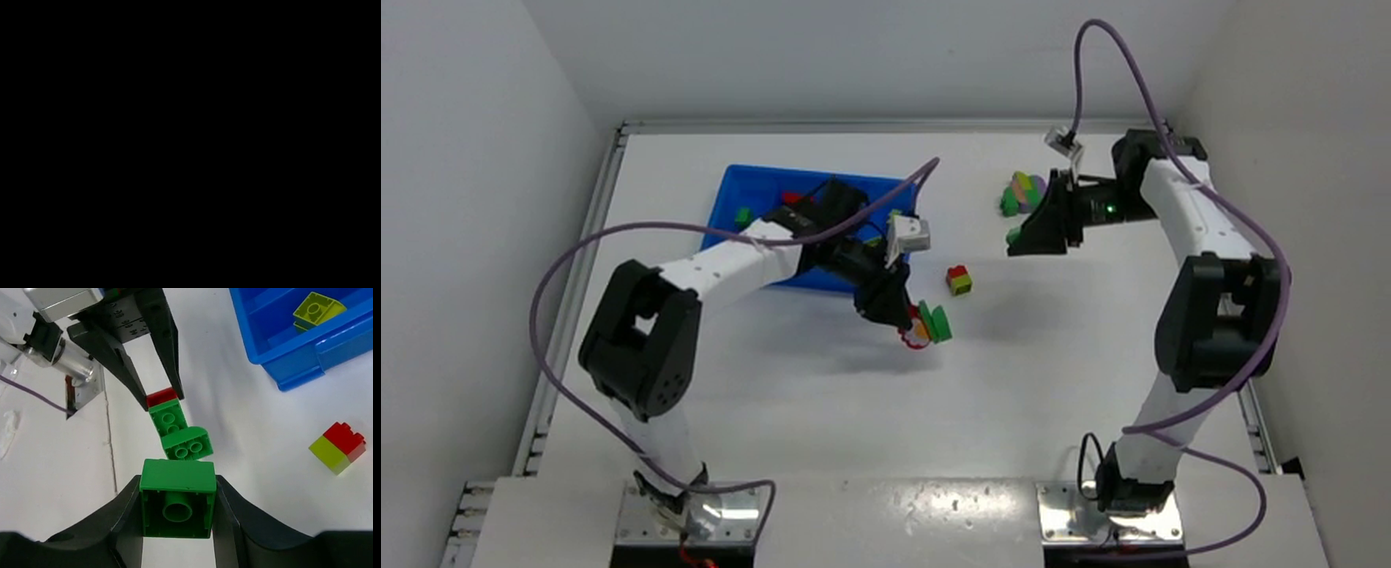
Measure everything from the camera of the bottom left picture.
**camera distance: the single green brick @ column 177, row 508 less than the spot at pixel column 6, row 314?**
yes

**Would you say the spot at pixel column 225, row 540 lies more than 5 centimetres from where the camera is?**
yes

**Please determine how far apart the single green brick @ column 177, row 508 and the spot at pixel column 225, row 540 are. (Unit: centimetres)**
4.0 centimetres

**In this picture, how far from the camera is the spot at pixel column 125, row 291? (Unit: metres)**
0.222 metres

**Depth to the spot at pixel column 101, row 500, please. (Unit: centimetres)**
50.2 centimetres

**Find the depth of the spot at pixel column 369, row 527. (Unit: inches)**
10.6 inches

